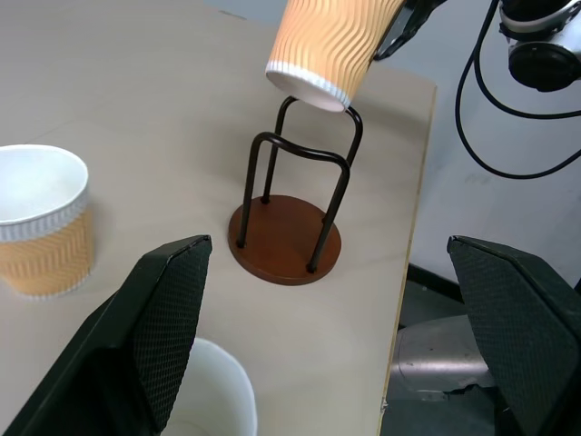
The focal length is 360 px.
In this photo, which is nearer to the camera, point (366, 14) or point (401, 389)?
point (366, 14)

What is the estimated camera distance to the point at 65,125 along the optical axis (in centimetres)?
39.7

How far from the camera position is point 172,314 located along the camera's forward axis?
0.246 ft

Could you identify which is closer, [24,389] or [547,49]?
[24,389]

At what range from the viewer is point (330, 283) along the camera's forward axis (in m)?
0.32

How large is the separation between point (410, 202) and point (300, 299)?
195mm

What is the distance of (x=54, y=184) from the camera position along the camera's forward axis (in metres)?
0.24

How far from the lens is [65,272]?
23.6cm

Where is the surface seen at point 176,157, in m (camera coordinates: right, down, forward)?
(-0.126, -0.066, 0.392)

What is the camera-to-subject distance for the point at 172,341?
7.5 centimetres

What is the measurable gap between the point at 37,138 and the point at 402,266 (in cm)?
40.2

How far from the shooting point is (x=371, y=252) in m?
0.35

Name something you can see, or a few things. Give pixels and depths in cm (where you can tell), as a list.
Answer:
- wire cup holder [288,211]
- paper cups [320,48]: 20.4 cm

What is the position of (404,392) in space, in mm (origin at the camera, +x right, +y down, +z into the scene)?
(148, 230, 463)

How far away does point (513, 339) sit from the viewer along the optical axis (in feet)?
0.24

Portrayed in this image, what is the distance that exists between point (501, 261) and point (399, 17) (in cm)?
22.2

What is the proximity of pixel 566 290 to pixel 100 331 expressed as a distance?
87mm
